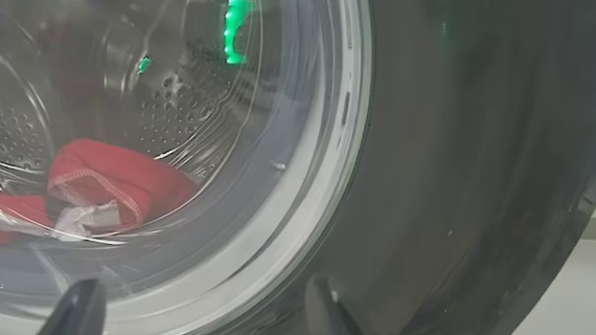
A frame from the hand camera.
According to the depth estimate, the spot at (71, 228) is 37.1 centimetres from the camera.
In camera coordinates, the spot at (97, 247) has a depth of 36.3 centimetres.
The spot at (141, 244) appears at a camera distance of 36.2 centimetres.
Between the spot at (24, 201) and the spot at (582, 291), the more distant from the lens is the spot at (582, 291).
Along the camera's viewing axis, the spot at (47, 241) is 36.1 centimetres out.
